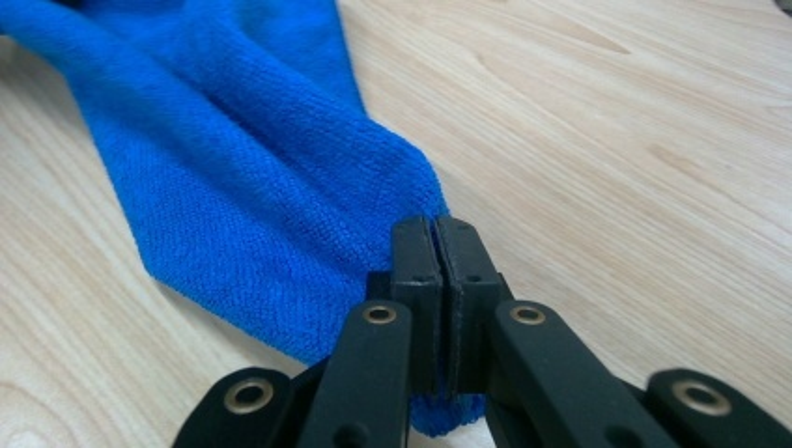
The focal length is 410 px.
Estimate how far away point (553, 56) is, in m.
0.202
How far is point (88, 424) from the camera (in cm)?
12.1
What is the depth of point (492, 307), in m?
0.075
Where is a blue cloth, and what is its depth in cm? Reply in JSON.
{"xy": [208, 126], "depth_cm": 14.7}
